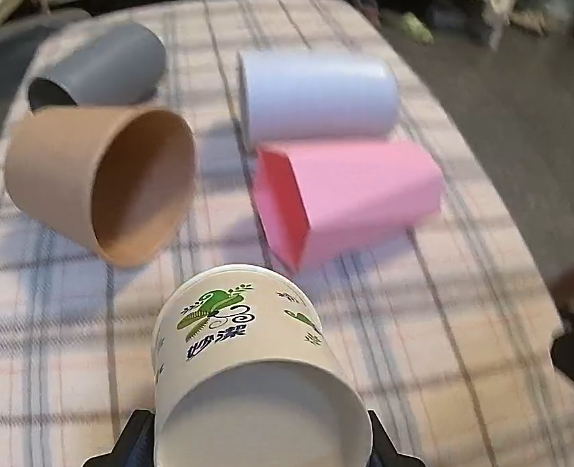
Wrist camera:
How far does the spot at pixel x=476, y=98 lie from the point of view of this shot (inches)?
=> The depth at the spot at pixel x=476, y=98 is 52.2 inches.
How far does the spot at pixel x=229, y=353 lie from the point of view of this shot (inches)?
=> The depth at the spot at pixel x=229, y=353 is 3.7 inches.
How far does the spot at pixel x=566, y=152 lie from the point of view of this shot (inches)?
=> The depth at the spot at pixel x=566, y=152 is 48.3 inches.
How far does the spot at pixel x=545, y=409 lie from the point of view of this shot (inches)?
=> The depth at the spot at pixel x=545, y=409 is 7.5 inches.
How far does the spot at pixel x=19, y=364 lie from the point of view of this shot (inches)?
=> The depth at the spot at pixel x=19, y=364 is 7.3 inches.
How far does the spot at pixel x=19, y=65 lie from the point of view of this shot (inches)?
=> The depth at the spot at pixel x=19, y=65 is 25.8 inches.
